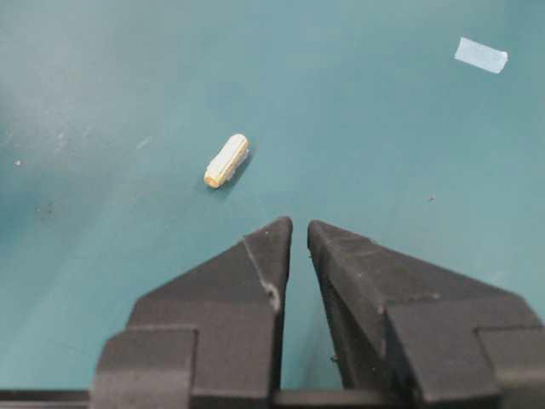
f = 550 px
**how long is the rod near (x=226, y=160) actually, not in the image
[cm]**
2.5 centimetres

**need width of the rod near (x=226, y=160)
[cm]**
1.1 centimetres

